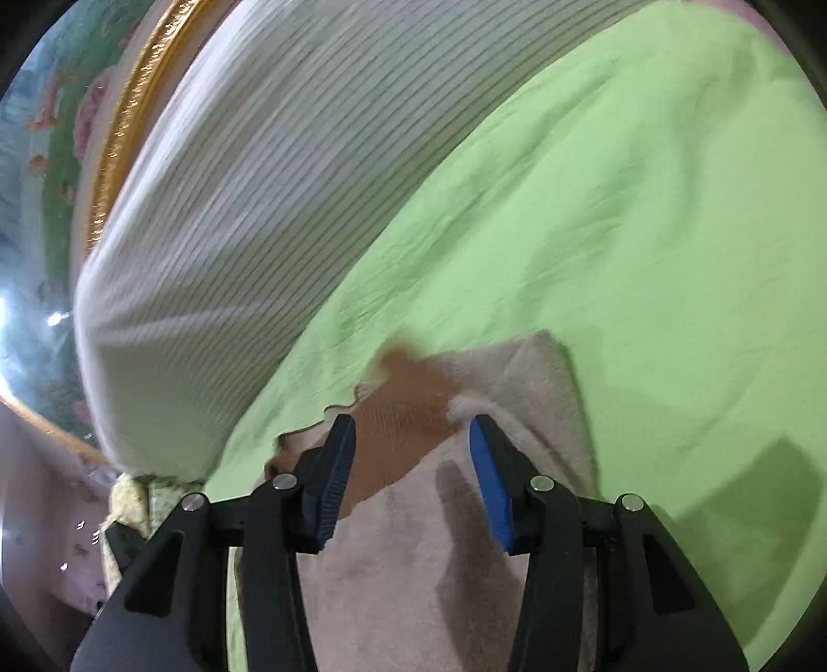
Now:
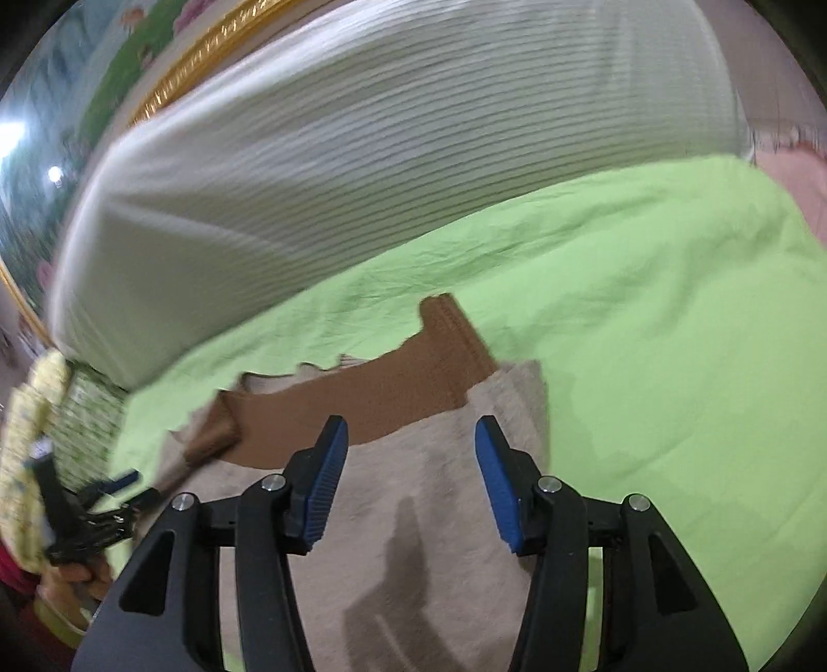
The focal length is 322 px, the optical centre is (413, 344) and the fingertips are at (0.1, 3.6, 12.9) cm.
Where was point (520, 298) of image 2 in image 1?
[504, 257]
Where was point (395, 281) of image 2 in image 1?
[375, 291]
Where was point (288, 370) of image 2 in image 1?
[318, 418]
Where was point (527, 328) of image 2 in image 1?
[523, 291]
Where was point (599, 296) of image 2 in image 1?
[592, 218]
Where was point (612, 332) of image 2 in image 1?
[623, 255]
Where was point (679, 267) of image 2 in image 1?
[668, 143]
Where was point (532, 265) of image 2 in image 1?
[505, 213]
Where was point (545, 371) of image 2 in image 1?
[560, 336]
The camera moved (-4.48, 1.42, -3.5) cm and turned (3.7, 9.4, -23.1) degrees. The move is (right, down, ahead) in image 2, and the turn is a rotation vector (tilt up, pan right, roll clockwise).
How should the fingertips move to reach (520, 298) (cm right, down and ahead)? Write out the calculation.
Match in image 1: (504, 257)
Lens distortion: small
Without the rotation = (504, 257) rotated by (-3.7, -9.4, 23.1) degrees = (471, 311)
Shift in x = 471 − 520 = -49 px
Pixels from centre = 471 − 413 = 58 px
Depth = (focal length × move right − pixels from centre × move ahead) / shift = (322 × (-4.48) − 58 × (-3.5)) / (-49) = (-1442.56 − (-203)) / (-49) = -1239.56 / (-49) = 25.3 cm
Right of the camera ≈ 8.8 cm
Down from the camera ≈ -3.9 cm
From the fingertips = (right, down, depth) − fingertips = (8.8, -3.9, 25.3) − (0.1, 3.6, 12.9) = (8.7, -7.5, 12.4) cm
Would the fingertips close on that exact spot? no
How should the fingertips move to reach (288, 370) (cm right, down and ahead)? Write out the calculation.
Match in image 1: (318, 418)
Lens distortion: small
Without the rotation = (318, 418) rotated by (-3.7, -9.4, 23.1) degrees = (228, 387)
Shift in x = 228 − 288 = -60 px
Pixels from centre = 228 − 413 = -185 px
Depth = (focal length × move right − pixels from centre × move ahead) / shift = (322 × (-4.48) − (-185) × (-3.5)) / (-60) = (-1442.56 − 647.5) / (-60) = -2090.06 / (-60) = 34.8 cm
Right of the camera ≈ -14.3 cm
Down from the camera ≈ 3.0 cm
From the fingertips = (right, down, depth) − fingertips = (-14.3, 3.0, 34.8) − (0.1, 3.6, 12.9) = (-14.4, -0.6, 21.9) cm
Would the fingertips close on that exact spot? no
